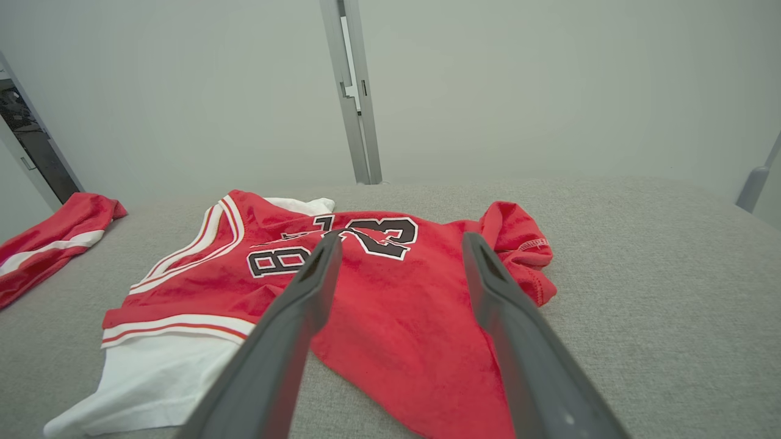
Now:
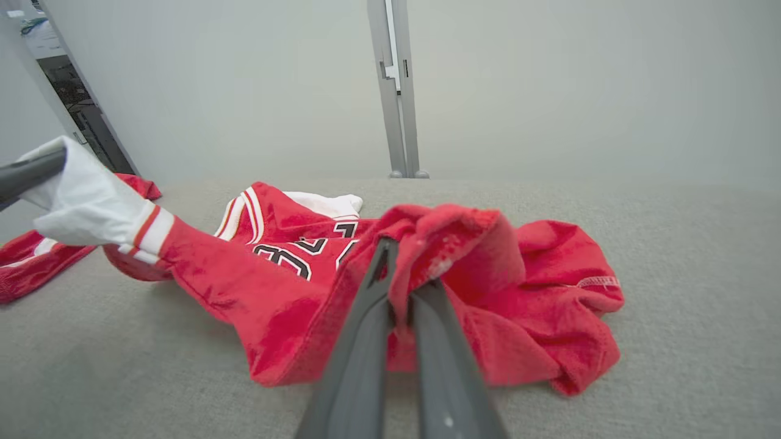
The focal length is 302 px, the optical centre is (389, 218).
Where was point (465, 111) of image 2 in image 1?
[420, 125]
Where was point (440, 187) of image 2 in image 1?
[403, 188]
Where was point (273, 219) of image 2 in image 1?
[254, 220]
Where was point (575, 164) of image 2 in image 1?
[519, 168]
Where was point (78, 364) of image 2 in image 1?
[65, 367]
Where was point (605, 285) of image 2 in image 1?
[538, 245]
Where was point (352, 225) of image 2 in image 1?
[330, 218]
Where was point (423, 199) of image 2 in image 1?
[389, 198]
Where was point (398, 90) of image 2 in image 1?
[358, 110]
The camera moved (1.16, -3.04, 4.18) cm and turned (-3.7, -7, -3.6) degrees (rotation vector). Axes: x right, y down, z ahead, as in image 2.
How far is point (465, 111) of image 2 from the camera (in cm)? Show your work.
In image 1: (420, 125)
Lens distortion: small
With the camera's turn undone = (420, 125) rotated by (3.7, 7, 3.6) degrees = (466, 104)
Disparity in y = 104 - 111 = -7 px, too small to triangulate
Estimated depth ~ 67.7 cm
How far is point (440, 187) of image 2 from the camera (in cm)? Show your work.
In image 1: (403, 188)
Lens distortion: small
With the camera's turn undone = (403, 188) rotated by (3.7, 7, 3.6) degrees = (443, 170)
Disparity in y = 170 - 187 = -17 px
Pixels from centre = 170 - 218 = -48 px
Depth = (focal length * move down - pixels from centre * move ahead) / disparity = (302 * (-3.04) - (-48) * 4.18) / (-17) = (-918.08 - (-200.64)) / (-17) = -717.44 / (-17) = 42.2 cm
